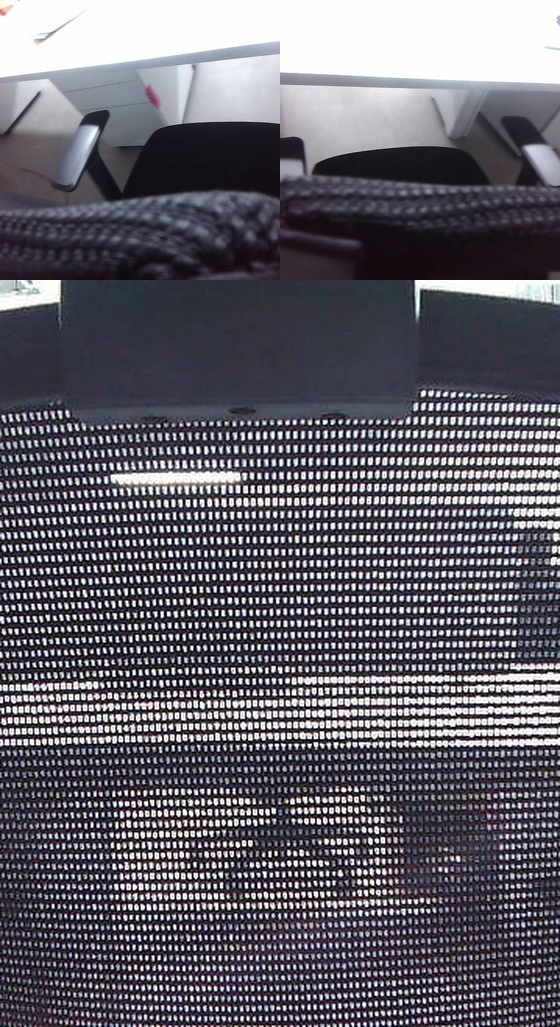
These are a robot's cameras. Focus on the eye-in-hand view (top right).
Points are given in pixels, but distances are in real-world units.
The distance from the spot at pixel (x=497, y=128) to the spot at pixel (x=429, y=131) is 0.5 m.
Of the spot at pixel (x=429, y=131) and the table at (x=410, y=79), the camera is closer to the table at (x=410, y=79).
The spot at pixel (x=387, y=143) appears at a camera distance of 1.5 m.
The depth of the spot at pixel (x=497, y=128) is 1.8 m.
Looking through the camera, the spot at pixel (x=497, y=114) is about 1.8 m away.
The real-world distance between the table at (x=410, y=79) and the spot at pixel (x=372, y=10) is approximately 0.3 m.
